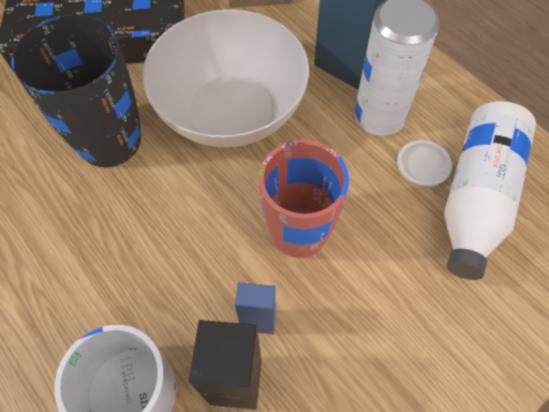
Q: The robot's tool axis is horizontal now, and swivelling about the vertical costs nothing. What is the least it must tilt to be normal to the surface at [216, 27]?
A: Roughly 20°.
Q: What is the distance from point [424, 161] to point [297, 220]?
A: Roughly 19.3 cm.
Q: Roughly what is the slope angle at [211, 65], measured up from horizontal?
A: Roughly 48°.
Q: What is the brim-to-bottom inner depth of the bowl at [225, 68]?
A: Roughly 5.8 cm.
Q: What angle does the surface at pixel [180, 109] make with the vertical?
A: Roughly 42°.
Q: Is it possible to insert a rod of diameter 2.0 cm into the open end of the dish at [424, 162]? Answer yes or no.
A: Yes.
